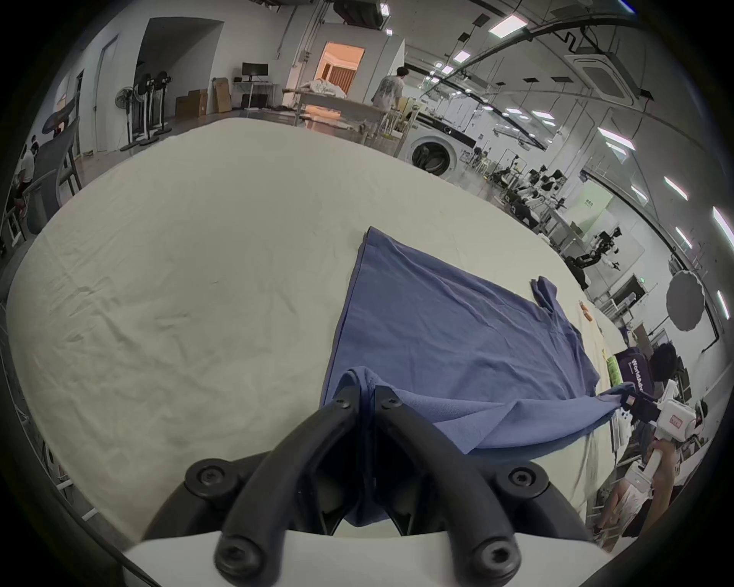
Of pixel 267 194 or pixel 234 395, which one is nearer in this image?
pixel 234 395

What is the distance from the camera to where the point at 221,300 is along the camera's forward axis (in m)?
0.196

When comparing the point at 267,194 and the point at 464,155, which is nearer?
the point at 267,194

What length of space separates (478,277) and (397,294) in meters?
0.199

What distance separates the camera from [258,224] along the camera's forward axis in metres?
0.282

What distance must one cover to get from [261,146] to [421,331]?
642 millimetres

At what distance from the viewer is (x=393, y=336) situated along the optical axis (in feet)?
0.801

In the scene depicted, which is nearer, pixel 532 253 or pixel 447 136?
pixel 532 253

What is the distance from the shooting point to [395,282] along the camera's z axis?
0.979 feet

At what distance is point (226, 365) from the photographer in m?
0.162

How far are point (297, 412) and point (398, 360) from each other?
11.9 cm

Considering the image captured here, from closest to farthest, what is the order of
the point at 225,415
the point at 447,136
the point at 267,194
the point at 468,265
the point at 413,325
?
1. the point at 225,415
2. the point at 413,325
3. the point at 267,194
4. the point at 468,265
5. the point at 447,136

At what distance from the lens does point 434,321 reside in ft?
0.922

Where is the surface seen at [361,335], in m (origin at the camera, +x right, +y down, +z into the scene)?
(-0.006, 0.045, 0.231)

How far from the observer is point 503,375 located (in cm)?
26.3

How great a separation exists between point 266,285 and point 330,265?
0.088 m

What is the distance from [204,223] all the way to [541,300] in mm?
710

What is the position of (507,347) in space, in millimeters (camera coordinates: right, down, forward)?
(230, 87, 301)

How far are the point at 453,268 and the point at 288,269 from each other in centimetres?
26.9

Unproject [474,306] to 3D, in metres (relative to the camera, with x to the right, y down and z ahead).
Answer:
(0.174, 0.021, 0.327)

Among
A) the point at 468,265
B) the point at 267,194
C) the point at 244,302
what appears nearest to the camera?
the point at 244,302

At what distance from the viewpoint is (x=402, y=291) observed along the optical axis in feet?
0.965

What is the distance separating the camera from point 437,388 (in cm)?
22.1
